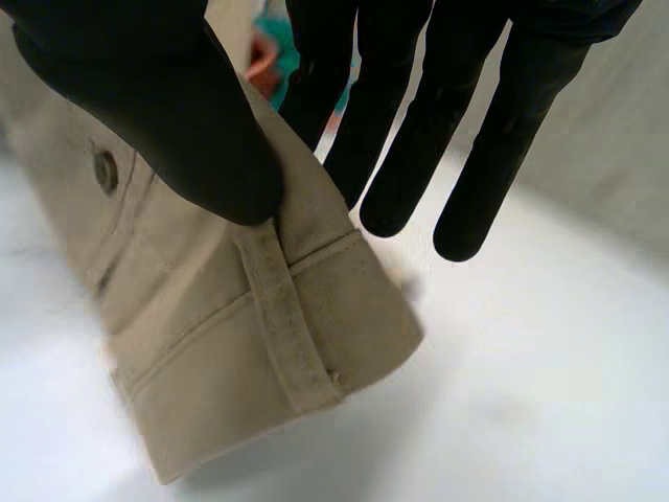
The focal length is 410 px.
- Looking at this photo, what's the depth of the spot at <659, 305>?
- 59.4 cm.
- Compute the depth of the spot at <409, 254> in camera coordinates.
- 44.2 cm.
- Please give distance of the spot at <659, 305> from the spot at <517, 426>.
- 46.2 cm.
